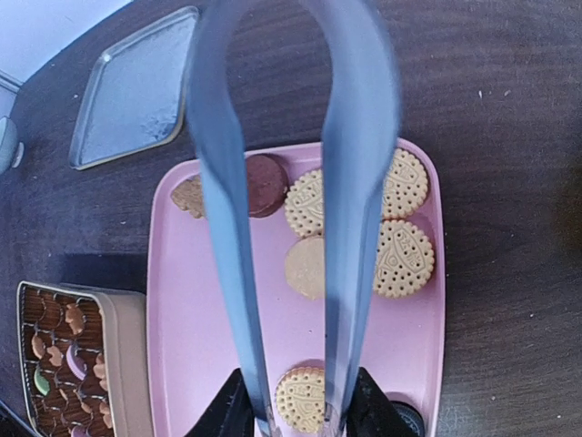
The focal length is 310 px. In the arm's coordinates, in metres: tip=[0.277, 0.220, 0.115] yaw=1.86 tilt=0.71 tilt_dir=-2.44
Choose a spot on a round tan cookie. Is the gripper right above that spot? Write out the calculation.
Round tan cookie: at (405, 259)
Going straight down, the gripper lands at: (352, 334)
Error right in the image ~ 0.036 m
Error up in the image ~ 0.046 m
Image right, in the arm's axes = (cos(yaw), sin(yaw)) = (cos(1.86), sin(1.86)) = (-0.285, 0.958)
Image up, in the arm's axes = (-sin(yaw), cos(yaw)) = (-0.958, -0.285)
Move = error right * image right + error up * image up = 0.036 * (-0.285, 0.958) + 0.046 * (-0.958, -0.285) = (-0.054, 0.021) m
Target = tip + move = (0.277, 0.220) + (-0.054, 0.021) = (0.223, 0.241) m
Length of the move = sqrt((-0.054)**2 + 0.021**2) = 0.058 m
Lined up (within 0.02 m)? 0.058 >= 0.02, so no
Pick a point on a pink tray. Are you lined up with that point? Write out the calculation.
Pink tray: at (193, 359)
Going straight down, the gripper lands at: (352, 334)
Error right in the image ~ -0.124 m
Error up in the image ~ -0.028 m
Image right, in the arm's axes = (cos(yaw), sin(yaw)) = (cos(1.86), sin(1.86)) = (-0.285, 0.958)
Image up, in the arm's axes = (-sin(yaw), cos(yaw)) = (-0.958, -0.285)
Move = error right * image right + error up * image up = -0.124 * (-0.285, 0.958) + (-0.028) * (-0.958, -0.285) = (0.062, -0.111) m
Target = tip + move = (0.277, 0.220) + (0.062, -0.111) = (0.339, 0.109) m
Length of the move = sqrt(0.062**2 + (-0.111)**2) = 0.127 m
Lined up (within 0.02 m)? 0.127 >= 0.02, so no
